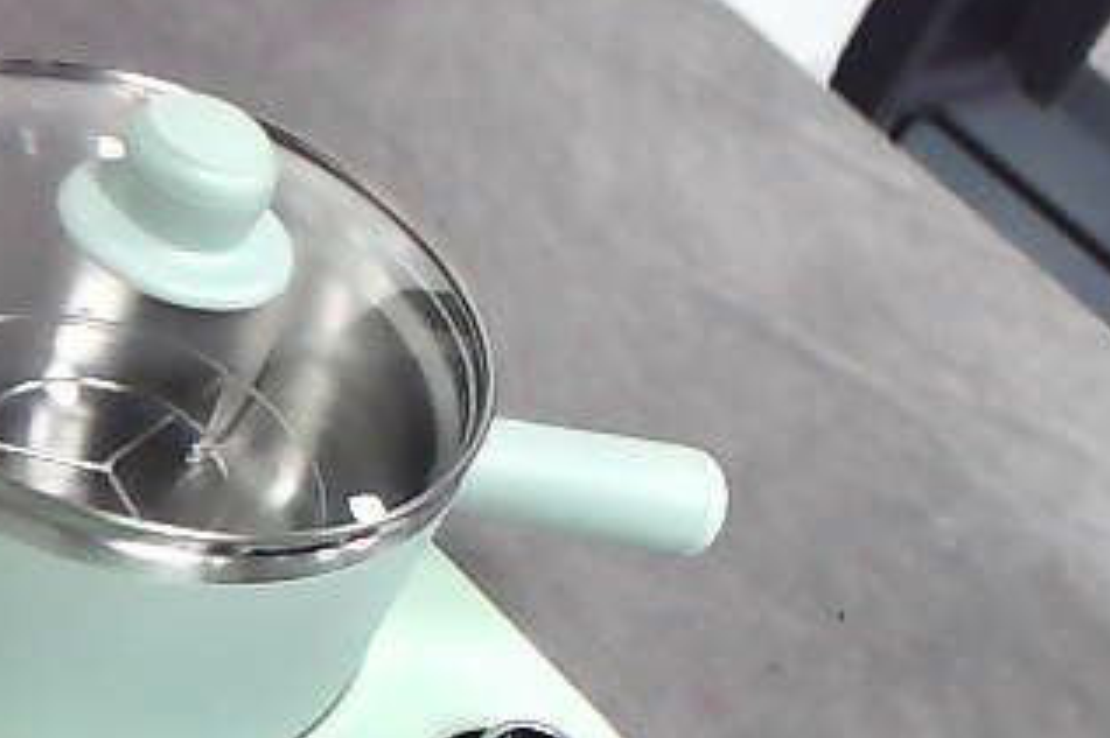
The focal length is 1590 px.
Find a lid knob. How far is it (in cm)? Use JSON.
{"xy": [169, 215], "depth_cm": 33.0}
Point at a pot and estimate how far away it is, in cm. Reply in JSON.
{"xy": [124, 533], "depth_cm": 30.6}
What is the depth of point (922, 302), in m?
0.840
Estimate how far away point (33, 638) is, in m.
0.323
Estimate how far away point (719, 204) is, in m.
0.813
